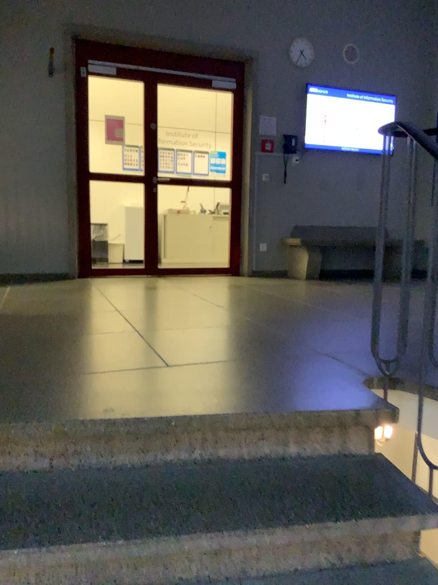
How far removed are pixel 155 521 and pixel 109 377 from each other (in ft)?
2.24

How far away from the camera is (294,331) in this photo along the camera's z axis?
268cm

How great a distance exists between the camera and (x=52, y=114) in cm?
473

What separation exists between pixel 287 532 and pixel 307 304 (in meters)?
2.52

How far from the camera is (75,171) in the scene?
4938 mm

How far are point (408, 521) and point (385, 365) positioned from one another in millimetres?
529

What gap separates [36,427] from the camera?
1.42 metres

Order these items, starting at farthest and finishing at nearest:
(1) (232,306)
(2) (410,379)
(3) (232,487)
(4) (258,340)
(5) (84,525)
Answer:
(1) (232,306), (4) (258,340), (2) (410,379), (3) (232,487), (5) (84,525)

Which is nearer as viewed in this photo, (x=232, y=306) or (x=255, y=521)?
(x=255, y=521)

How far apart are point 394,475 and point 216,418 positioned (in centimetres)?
57

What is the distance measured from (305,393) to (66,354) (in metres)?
1.07

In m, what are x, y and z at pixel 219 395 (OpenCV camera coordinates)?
(0.00, 0.37, 1.63)

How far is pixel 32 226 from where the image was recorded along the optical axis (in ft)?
15.8

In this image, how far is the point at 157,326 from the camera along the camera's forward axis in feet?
8.97

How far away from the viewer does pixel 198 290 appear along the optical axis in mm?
4484

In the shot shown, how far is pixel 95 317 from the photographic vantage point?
2984mm

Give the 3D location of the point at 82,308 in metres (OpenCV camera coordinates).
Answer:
(-0.93, 0.15, 3.33)

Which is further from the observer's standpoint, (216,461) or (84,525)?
(216,461)

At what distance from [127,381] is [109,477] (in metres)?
0.40

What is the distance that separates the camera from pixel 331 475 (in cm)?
146

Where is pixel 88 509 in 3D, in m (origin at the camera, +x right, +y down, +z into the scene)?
(-0.33, 0.58, 1.26)

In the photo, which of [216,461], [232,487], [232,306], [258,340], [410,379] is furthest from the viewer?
[232,306]

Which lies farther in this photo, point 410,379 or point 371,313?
point 371,313
